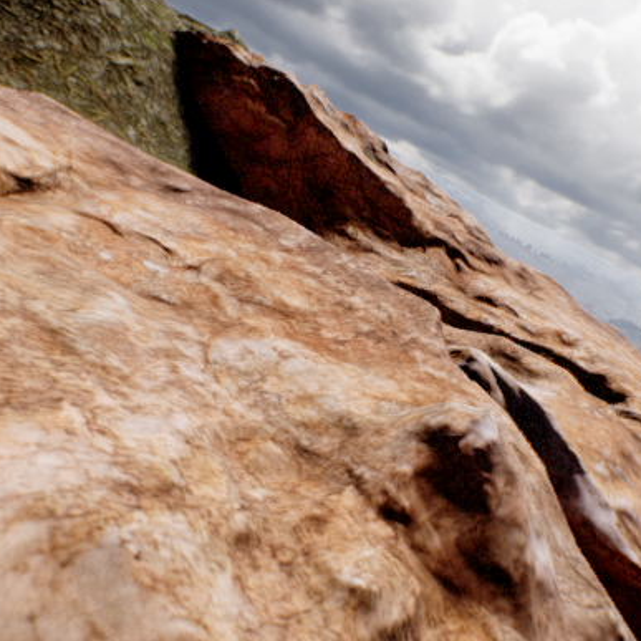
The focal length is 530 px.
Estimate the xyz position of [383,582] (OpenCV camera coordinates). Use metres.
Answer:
(1.35, 5.51, 11.07)

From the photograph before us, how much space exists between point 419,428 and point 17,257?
1260 centimetres

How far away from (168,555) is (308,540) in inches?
138

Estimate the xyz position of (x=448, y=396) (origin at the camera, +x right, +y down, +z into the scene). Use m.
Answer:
(4.74, 2.81, 19.31)

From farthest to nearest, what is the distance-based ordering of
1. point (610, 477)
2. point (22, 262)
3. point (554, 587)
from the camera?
point (610, 477) → point (22, 262) → point (554, 587)

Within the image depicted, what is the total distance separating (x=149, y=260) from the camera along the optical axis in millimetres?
20084

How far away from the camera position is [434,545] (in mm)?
12637

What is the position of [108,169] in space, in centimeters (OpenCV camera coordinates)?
(-958, -686, 2464)

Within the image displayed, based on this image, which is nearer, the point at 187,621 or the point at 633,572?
the point at 187,621

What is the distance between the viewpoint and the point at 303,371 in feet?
57.5

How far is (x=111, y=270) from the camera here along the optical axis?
60.4ft

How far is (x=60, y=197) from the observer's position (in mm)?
21200

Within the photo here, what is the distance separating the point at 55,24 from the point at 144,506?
33988mm

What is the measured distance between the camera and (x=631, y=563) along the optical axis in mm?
17748

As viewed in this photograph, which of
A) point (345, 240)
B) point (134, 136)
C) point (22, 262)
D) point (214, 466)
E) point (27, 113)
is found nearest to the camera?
point (214, 466)

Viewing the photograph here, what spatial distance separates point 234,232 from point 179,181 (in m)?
5.23

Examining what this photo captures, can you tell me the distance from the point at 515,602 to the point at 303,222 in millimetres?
29646

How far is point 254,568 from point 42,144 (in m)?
19.7

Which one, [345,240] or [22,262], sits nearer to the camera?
[22,262]

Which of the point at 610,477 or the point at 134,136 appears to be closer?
the point at 610,477

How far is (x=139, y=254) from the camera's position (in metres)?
20.1

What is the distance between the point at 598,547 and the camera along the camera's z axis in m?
18.4

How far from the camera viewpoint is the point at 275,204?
38452 millimetres
